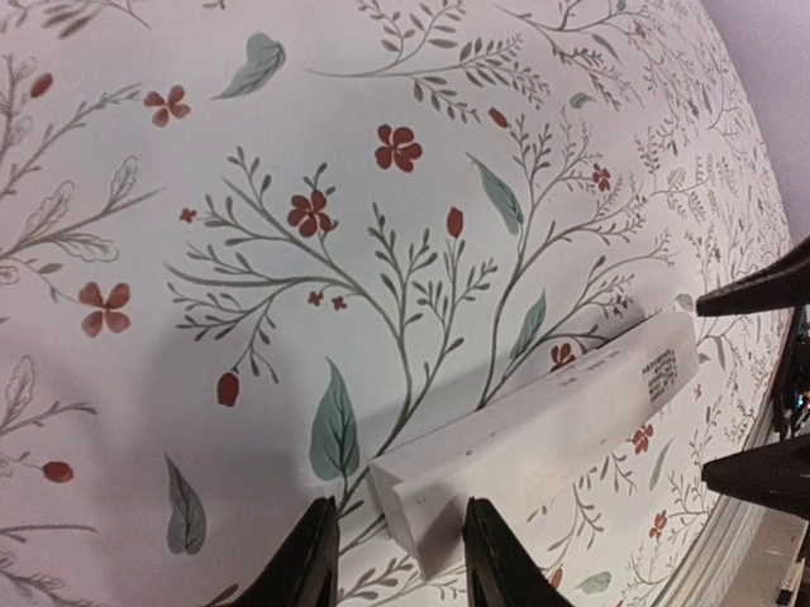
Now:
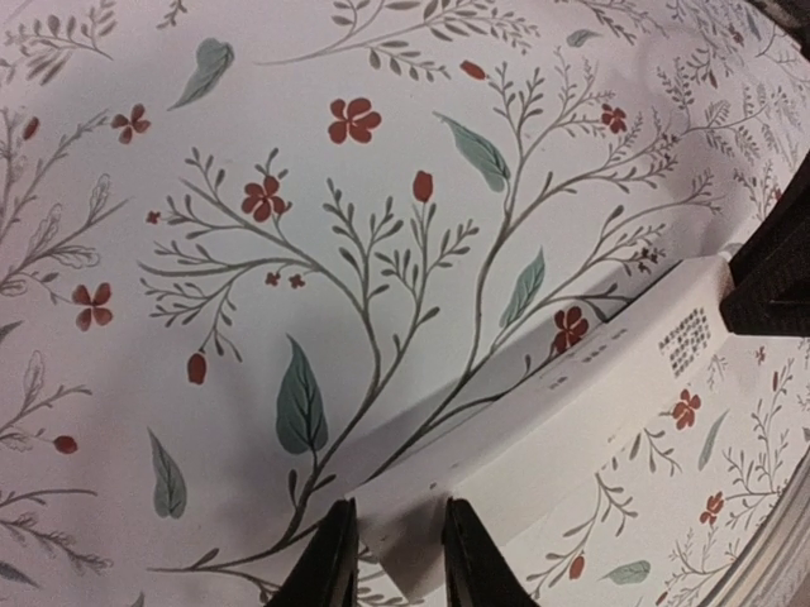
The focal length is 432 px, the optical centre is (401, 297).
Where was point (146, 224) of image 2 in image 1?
[178, 222]
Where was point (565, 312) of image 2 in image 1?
[558, 348]
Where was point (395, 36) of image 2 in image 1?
[436, 72]
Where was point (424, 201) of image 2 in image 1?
[455, 237]
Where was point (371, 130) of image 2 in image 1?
[413, 161]
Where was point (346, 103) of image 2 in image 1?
[392, 129]
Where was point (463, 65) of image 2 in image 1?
[490, 111]
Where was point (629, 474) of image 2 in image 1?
[599, 493]
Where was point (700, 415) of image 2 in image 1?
[652, 442]
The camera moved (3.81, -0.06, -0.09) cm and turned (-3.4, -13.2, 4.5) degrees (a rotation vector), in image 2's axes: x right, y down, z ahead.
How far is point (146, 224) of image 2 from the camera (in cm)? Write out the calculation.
In image 1: (178, 222)
Lens distortion: too large to triangulate
Depth by eye ~ 10.5 cm
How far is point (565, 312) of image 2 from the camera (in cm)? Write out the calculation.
In image 1: (558, 348)
Lens distortion: too large to triangulate
Depth by eye ~ 13.5 cm
